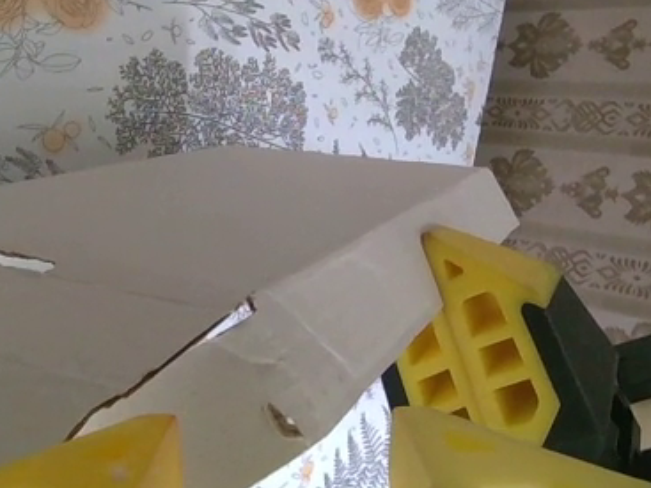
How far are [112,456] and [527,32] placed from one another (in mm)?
716

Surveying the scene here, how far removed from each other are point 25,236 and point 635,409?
20.7cm

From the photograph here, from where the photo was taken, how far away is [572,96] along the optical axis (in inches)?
26.64

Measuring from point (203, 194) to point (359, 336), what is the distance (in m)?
0.099

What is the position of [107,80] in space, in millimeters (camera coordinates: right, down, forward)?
(-109, -81, 333)

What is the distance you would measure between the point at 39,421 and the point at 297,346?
4.7 cm

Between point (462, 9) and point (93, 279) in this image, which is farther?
point (462, 9)

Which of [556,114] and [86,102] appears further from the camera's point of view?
[556,114]

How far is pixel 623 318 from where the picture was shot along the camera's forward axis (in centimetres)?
62.5

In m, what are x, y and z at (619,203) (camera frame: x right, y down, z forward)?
(0.263, -0.038, 0.638)

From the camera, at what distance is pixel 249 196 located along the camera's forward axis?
0.732 ft

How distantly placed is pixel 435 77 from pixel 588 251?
21.6cm

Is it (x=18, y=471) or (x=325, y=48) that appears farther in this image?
(x=325, y=48)

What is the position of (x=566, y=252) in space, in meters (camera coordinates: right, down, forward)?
(0.223, 0.007, 0.661)

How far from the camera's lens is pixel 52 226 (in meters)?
0.197

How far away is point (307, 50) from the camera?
1.474 feet

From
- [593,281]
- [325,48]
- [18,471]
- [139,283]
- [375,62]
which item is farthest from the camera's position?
[593,281]

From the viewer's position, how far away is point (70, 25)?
0.312 metres

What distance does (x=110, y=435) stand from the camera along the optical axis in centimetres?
8.4

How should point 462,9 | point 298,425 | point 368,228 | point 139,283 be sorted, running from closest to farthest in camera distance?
point 298,425, point 139,283, point 368,228, point 462,9

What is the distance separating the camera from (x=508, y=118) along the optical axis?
28.03 inches

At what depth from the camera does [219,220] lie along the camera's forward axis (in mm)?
193

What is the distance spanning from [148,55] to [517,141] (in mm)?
454
